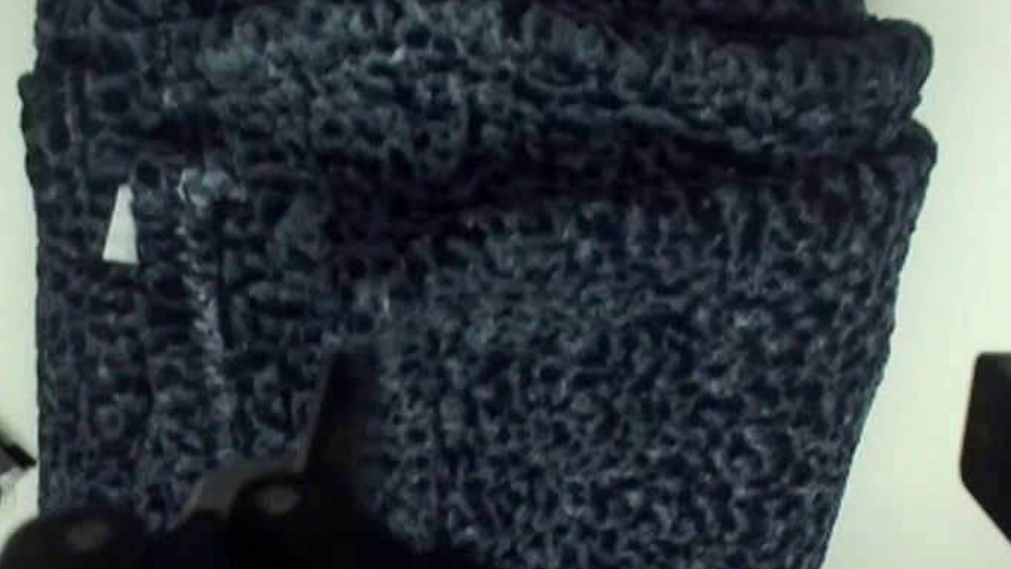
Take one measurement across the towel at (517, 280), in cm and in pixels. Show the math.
Actual span ≈ 30.7 cm
Edges: (39, 231), (892, 320)
Span in the image = √((892 − 39)² + (320 − 231)²) = 858 px
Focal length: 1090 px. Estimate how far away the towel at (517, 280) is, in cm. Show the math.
Distance = focal length × actual span ÷ span in the image = 1090 × 30.7 ÷ 858 = 39.0 cm
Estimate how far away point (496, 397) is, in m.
0.380
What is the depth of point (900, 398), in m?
0.510
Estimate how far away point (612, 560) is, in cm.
42.3
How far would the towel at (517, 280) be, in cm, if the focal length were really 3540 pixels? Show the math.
Distance = focal length × actual span ÷ span in the image = 3540 × 30.7 ÷ 858 = 126.7 cm
